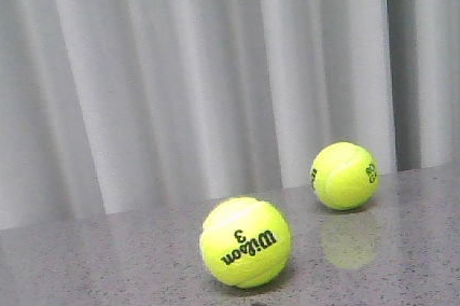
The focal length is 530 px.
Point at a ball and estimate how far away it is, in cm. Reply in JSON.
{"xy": [245, 241], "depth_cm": 36.6}
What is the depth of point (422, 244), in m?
0.428
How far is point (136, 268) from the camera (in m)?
0.476
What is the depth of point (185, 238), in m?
0.541
